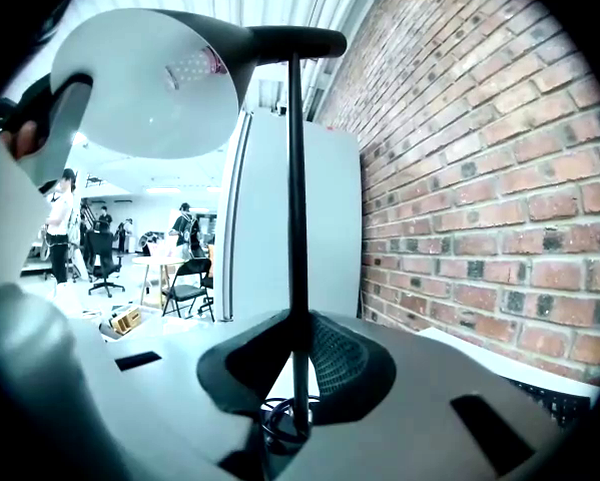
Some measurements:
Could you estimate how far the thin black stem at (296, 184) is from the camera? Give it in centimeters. 10.1 centimetres
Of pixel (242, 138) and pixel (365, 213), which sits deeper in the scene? Pixel (365, 213)
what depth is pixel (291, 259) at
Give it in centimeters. 10.3 centimetres
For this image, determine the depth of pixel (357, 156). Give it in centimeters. 58.9 centimetres
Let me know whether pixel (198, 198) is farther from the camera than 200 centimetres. Yes
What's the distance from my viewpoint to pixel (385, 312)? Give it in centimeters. 48.9 centimetres
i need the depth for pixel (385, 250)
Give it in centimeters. 52.6 centimetres
